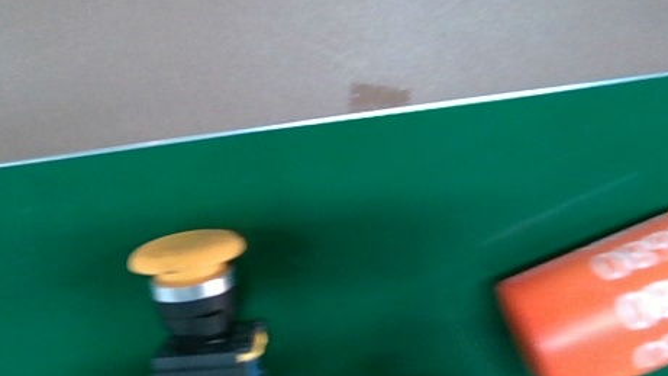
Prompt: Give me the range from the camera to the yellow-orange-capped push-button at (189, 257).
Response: 0.189 meters

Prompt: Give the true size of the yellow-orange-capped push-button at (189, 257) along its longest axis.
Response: 0.041 meters

